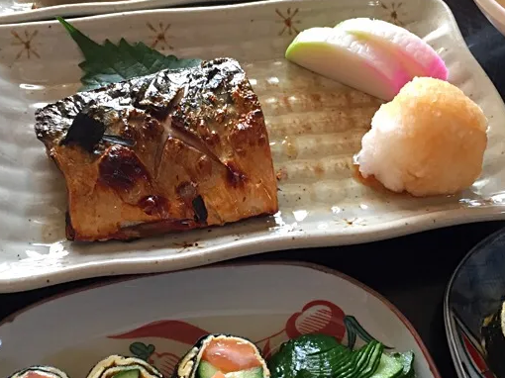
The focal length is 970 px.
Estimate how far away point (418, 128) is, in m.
0.38
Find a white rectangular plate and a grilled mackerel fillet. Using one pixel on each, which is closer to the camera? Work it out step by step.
White rectangular plate: at (290, 120), depth ≈ 42.1 cm
Grilled mackerel fillet: at (160, 152), depth ≈ 38.1 cm
Depths: 38.1 < 42.1
Answer: grilled mackerel fillet
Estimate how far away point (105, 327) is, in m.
0.34
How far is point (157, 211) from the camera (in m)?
0.37
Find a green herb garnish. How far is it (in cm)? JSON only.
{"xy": [120, 59], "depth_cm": 42.3}
